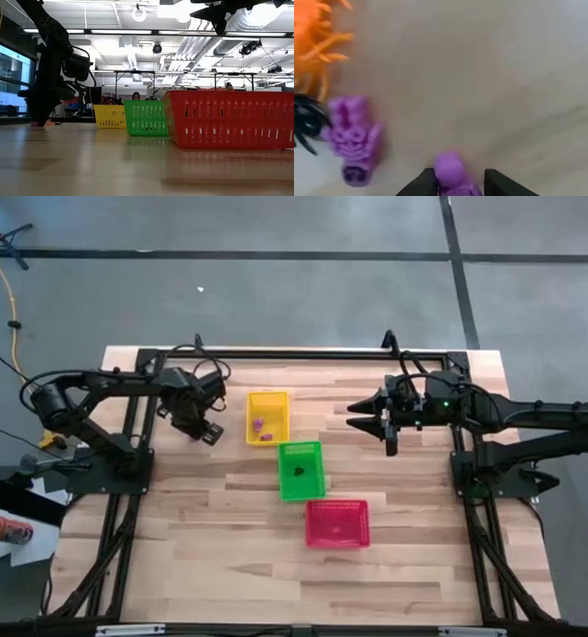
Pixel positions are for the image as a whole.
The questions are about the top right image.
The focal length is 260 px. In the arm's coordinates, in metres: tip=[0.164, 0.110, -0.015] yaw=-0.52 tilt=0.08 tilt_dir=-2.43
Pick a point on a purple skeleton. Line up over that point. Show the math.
Purple skeleton: pixel (456, 192)
Spot straight below the gripper: (464, 182)
Gap right in the picture ≈ -0.003 m
Gap up in the picture ≈ 0.002 m
Picture right, in the arm's axes = (cos(yaw), sin(yaw)) = (cos(-0.52), sin(-0.52)) = (0.868, -0.497)
Picture up, in the arm's axes = (-sin(yaw), cos(yaw)) = (0.497, 0.868)
Move = gap right × picture right + gap up × picture up = -0.003 × (0.868, -0.497) + 0.002 × (0.497, 0.868) = (-0.002, 0.003) m
Target = tip + move = (0.164, 0.110) + (-0.002, 0.003) = (0.162, 0.113) m
Length of the move = √((-0.002)² + 0.003²) = 0.004 m
Lined up already (within 0.02 m)? 0.004 < 0.02, so yes
